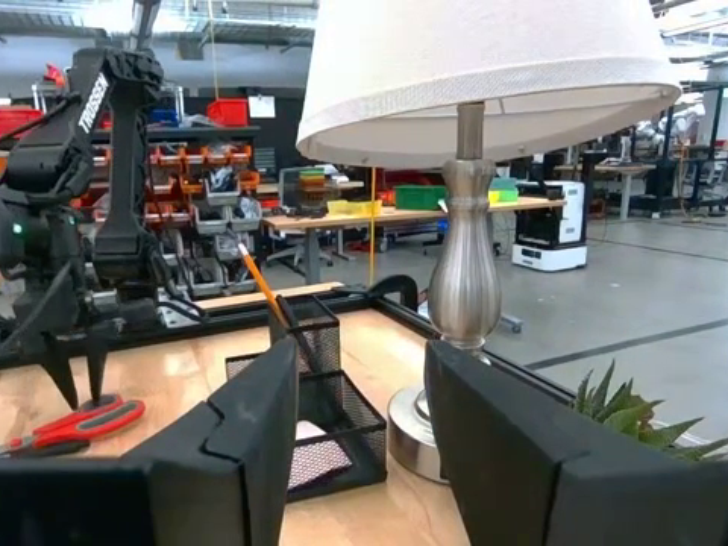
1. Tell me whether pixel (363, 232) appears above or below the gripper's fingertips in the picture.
Above
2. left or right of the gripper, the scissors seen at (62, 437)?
Left
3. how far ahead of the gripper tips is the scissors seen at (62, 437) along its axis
27.8 centimeters
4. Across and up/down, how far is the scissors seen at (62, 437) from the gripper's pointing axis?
Left: 24.6 centimeters, then down: 24.8 centimeters
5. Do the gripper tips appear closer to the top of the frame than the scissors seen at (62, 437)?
Yes
